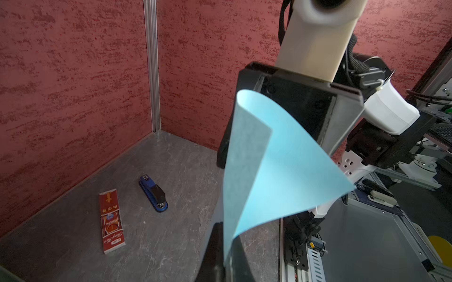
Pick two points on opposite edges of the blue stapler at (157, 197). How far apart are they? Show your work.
True span: about 15.1 cm
Opposite edges: (143, 175), (165, 210)
Span in pixels = sqrt((165 - 143)^2 + (210 - 175)^2) = 41 px
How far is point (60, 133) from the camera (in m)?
0.486
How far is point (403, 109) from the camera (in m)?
0.287
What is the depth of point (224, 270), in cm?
6.5
